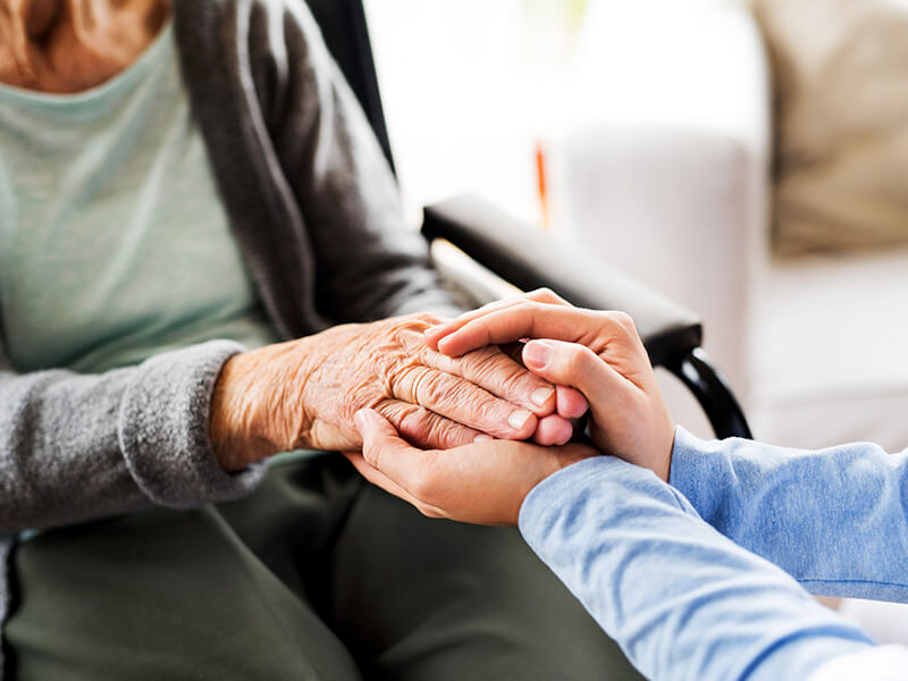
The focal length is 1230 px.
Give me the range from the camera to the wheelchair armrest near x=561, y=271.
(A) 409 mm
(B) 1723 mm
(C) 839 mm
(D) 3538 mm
(C)
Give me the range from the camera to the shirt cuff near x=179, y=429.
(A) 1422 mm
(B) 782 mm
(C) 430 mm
(B)
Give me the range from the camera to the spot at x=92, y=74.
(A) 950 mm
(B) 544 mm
(A)
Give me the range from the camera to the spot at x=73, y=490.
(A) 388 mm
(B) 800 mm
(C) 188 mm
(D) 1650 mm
(B)
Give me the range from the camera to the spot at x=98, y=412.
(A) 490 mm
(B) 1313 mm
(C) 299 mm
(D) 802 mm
(D)
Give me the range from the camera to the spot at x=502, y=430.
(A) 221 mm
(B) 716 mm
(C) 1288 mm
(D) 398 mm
(B)
